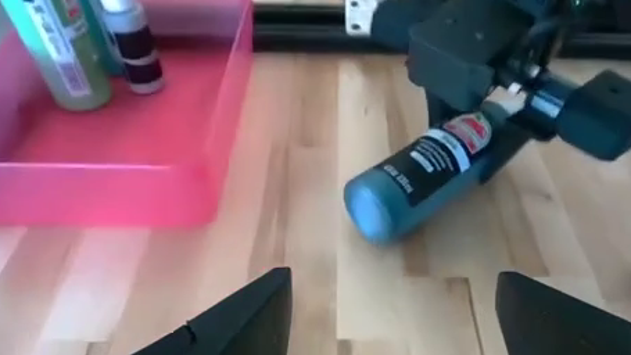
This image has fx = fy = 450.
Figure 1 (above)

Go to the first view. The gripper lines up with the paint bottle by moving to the left.
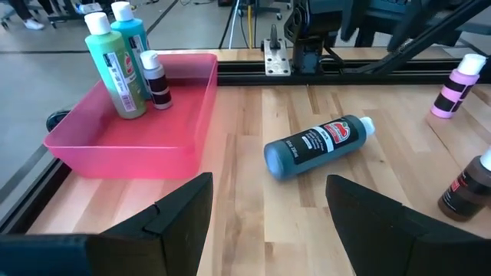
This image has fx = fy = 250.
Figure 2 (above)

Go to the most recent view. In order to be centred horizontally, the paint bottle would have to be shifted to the left.
